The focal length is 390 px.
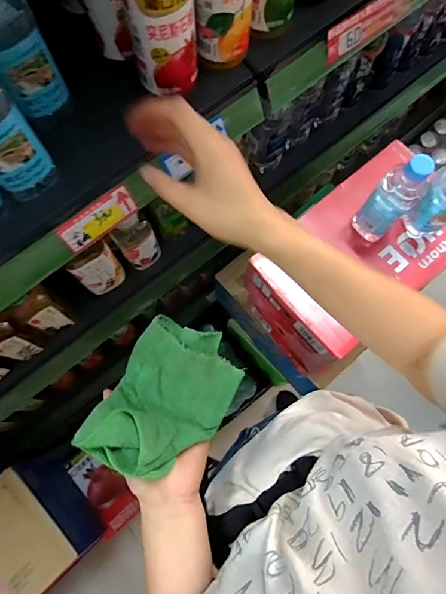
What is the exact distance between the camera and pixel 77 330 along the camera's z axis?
2.414 feet

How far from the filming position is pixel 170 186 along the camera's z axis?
347 mm

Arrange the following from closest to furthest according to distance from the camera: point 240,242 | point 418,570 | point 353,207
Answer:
point 418,570 < point 240,242 < point 353,207

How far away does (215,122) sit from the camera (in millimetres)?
462

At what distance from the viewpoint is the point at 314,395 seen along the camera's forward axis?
1.686 ft

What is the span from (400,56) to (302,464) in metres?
0.815

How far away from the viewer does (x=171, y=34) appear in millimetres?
366

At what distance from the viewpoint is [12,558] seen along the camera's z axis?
760mm

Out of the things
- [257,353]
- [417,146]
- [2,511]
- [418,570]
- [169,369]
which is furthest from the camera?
[417,146]

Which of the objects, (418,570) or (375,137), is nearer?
(418,570)

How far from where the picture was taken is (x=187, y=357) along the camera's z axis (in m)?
0.391

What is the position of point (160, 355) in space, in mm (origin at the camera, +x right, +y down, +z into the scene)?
(-64, 60, 405)

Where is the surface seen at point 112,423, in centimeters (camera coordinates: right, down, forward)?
(-10.6, 12.1, 37.5)

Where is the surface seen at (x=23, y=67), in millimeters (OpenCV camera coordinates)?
(-186, -213, 365)

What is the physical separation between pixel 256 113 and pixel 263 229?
220 millimetres

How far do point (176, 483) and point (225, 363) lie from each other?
0.128 metres

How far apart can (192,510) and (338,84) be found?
29.79 inches

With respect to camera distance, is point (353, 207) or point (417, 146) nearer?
point (353, 207)

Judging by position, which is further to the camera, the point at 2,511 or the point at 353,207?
the point at 2,511

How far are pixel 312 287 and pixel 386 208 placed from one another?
264 millimetres

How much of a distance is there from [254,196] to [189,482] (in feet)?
0.926

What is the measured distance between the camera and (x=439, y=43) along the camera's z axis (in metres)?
0.889

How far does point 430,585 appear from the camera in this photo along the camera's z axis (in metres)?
0.197
